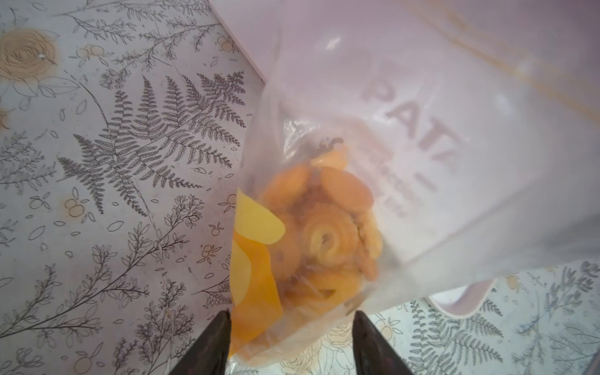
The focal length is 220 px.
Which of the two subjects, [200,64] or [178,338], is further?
[200,64]

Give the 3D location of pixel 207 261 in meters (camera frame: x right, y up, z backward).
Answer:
(-0.069, -0.053, -0.158)

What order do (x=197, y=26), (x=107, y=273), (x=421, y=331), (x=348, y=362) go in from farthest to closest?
(x=197, y=26) → (x=421, y=331) → (x=348, y=362) → (x=107, y=273)

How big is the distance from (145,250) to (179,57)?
0.514ft

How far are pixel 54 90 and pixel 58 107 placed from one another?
1.4cm

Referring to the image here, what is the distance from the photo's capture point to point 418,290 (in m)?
0.19

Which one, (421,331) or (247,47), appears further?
(247,47)

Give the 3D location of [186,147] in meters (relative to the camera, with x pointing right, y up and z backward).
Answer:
(-0.094, 0.030, -0.175)

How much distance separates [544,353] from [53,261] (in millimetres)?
423

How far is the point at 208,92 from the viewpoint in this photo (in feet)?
0.63

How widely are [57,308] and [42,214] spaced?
60 millimetres

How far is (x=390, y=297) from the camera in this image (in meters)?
0.18

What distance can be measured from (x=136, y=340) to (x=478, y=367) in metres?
0.28

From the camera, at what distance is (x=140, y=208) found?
156 mm

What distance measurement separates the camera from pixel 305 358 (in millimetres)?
157

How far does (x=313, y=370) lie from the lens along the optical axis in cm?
15.7

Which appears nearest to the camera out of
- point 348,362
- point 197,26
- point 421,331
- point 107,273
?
point 107,273

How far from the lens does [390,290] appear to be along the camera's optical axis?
0.603 ft

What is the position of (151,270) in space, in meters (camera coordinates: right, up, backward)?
(-0.106, -0.056, -0.148)

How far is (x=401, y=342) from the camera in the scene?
178mm

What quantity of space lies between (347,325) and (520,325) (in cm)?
18.3

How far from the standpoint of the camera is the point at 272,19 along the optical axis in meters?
0.22

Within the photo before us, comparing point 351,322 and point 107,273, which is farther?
point 351,322
